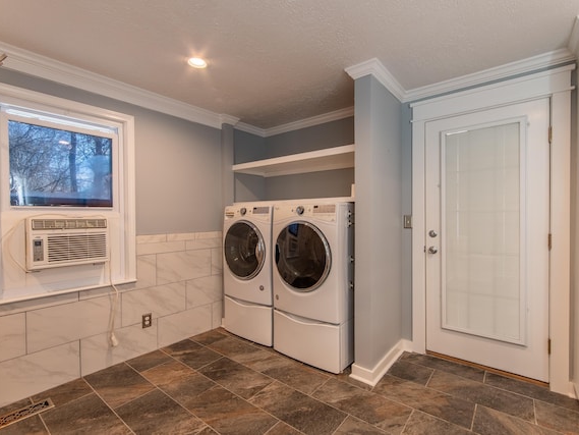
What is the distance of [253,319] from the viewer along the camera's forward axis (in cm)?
268

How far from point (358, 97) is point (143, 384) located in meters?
2.50

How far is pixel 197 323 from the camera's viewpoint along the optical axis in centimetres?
287

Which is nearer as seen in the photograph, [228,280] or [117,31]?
[117,31]

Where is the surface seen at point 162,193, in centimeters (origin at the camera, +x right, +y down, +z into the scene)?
(-112, -22, 263)

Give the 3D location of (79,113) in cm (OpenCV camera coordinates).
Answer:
(-153, -76, 216)

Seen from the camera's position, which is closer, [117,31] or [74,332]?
[117,31]

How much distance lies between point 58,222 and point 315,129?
7.89 ft

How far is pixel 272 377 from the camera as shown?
2143 millimetres

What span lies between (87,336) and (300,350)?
1.58 metres

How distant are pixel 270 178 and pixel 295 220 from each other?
1.39 metres

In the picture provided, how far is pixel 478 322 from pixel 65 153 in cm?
329

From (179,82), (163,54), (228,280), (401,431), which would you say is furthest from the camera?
(228,280)

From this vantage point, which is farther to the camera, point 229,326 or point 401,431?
point 229,326

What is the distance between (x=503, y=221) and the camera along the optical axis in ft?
7.06

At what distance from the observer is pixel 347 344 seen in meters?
2.21

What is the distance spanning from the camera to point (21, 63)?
188cm

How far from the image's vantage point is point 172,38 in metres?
1.74

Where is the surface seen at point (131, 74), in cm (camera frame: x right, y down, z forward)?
(-115, -104, 217)

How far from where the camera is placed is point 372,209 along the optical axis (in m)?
2.07

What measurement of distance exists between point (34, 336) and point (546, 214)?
11.4 feet

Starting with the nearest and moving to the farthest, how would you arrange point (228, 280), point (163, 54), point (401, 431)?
point (401, 431) → point (163, 54) → point (228, 280)

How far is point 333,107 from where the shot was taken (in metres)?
2.86
